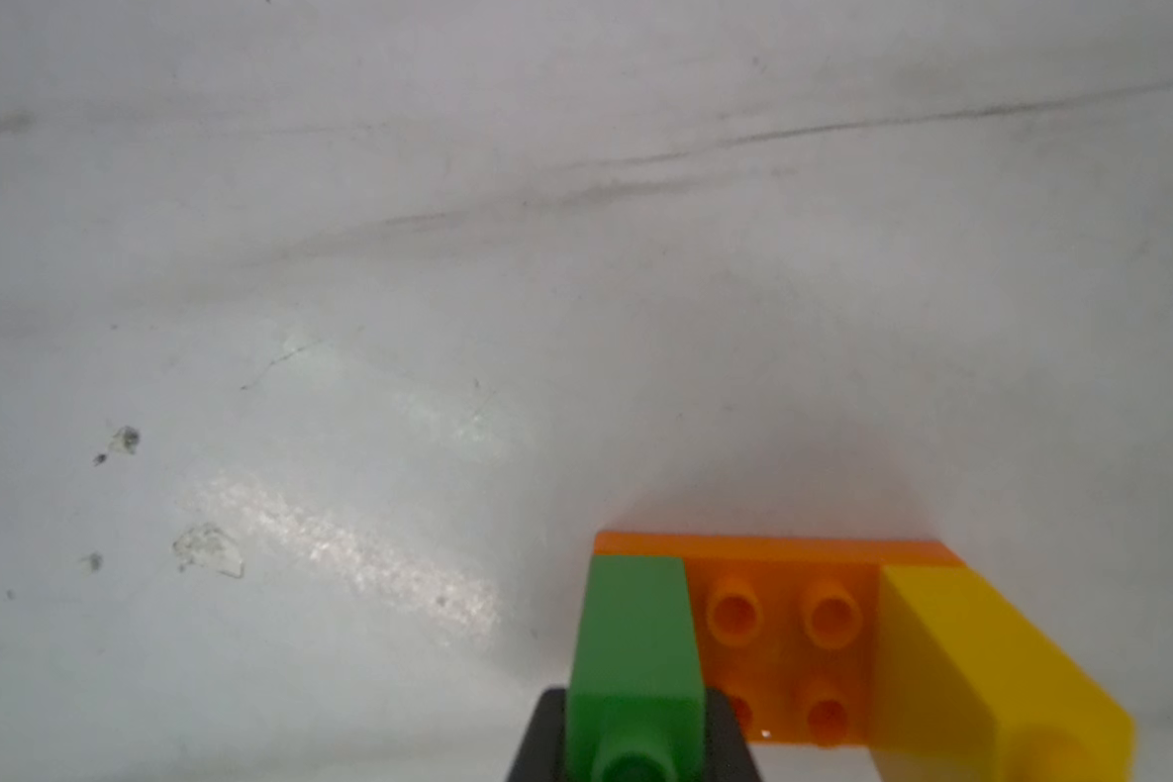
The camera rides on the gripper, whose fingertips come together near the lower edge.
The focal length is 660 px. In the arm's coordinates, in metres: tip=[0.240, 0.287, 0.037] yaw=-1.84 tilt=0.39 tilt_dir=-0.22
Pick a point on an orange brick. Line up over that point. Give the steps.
Orange brick: pixel (780, 595)
Spot straight below the gripper: (633, 741)
Offset right in the image: about 0.022 m
Offset up in the image: about 0.017 m
Image right, in the arm's axes = (cos(yaw), sin(yaw)) = (cos(-1.84), sin(-1.84)) = (-0.266, -0.964)
Image up, in the arm's axes = (-sin(yaw), cos(yaw)) = (0.964, -0.266)
Move = offset right * image right + offset up * image up = 0.022 * (-0.266, -0.964) + 0.017 * (0.964, -0.266) = (0.011, -0.026) m
New position = tip + move = (0.240, 0.287) + (0.011, -0.026) = (0.251, 0.261) m
Length of the move = sqrt(0.011^2 + (-0.026)^2) = 0.028 m
Lined up before the move (within 0.02 m)? 0.028 >= 0.02, so no
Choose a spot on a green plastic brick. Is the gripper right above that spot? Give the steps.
Green plastic brick: pixel (635, 698)
Spot straight below the gripper: (633, 741)
Offset right in the image: about 0.000 m
Offset up in the image: about 0.019 m
Image right, in the arm's axes = (cos(yaw), sin(yaw)) = (cos(-1.84), sin(-1.84)) = (-0.266, -0.964)
Image up, in the arm's axes = (-sin(yaw), cos(yaw)) = (0.964, -0.266)
Move = offset right * image right + offset up * image up = 0.000 * (-0.266, -0.964) + 0.019 * (0.964, -0.266) = (0.018, -0.005) m
New position = tip + move = (0.240, 0.287) + (0.018, -0.005) = (0.258, 0.282) m
Length of the move = sqrt(0.018^2 + (-0.005)^2) = 0.019 m
Lined up (within 0.02 m)? 0.019 < 0.02, so yes
